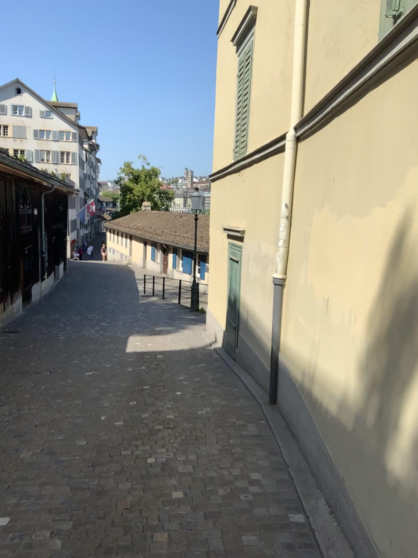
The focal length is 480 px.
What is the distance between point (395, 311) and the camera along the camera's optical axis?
2.04 m

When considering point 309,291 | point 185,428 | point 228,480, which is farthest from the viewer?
point 185,428

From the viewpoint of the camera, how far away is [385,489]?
6.66 feet

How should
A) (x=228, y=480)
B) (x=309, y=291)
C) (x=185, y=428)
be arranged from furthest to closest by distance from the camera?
(x=185, y=428) > (x=309, y=291) > (x=228, y=480)

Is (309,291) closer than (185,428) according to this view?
Yes

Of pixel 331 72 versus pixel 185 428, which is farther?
pixel 185 428

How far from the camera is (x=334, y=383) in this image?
296 cm

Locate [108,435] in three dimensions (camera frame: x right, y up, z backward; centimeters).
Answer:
(-89, -139, -430)

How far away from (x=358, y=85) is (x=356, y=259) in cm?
99

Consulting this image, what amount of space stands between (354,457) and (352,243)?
3.78 feet

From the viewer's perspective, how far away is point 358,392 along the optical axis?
2469 millimetres

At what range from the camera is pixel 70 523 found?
2.80 meters

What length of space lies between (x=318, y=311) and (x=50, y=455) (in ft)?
7.83

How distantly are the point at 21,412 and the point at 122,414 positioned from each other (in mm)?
1052

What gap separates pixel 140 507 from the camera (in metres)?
2.96

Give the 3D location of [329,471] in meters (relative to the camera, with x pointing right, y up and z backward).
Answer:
(0.73, -1.17, -2.94)

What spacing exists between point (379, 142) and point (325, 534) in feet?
6.75

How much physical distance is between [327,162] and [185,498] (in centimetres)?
244

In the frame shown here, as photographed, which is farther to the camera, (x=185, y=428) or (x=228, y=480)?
(x=185, y=428)

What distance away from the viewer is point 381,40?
2347 millimetres

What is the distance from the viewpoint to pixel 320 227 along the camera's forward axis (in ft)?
11.5

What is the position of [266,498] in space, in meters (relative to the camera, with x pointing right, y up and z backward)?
(0.36, -1.38, -3.05)

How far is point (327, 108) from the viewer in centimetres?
339
